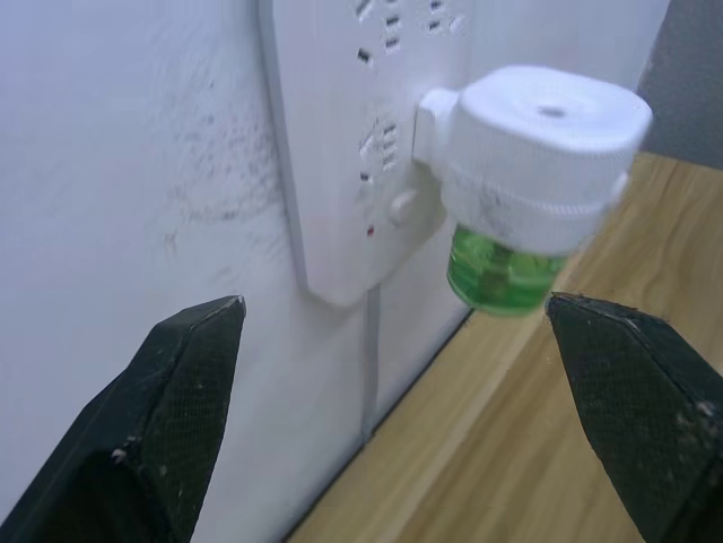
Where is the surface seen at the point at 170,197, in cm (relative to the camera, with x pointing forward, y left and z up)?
(13.0, 5.7, 2.1)

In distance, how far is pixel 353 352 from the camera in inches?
10.62

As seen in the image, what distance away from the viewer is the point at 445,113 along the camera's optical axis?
0.499 ft

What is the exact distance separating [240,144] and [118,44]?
0.042 m

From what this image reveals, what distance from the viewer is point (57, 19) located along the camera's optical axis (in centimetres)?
9.0

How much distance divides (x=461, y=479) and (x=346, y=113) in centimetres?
27.2

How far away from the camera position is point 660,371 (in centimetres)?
6.7

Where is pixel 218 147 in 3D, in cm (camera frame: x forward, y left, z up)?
(13.2, 4.3, 3.6)

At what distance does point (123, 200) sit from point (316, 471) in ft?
0.834

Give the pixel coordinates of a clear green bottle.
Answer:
[503, 270]

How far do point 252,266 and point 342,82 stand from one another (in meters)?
0.073

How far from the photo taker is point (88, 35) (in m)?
0.096

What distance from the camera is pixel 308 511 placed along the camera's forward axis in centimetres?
30.7

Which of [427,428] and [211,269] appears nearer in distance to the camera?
[211,269]

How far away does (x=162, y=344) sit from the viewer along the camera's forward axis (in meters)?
0.073

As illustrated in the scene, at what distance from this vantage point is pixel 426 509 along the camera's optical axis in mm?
301

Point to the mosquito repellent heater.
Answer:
[541, 148]

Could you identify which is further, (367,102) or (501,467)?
(501,467)
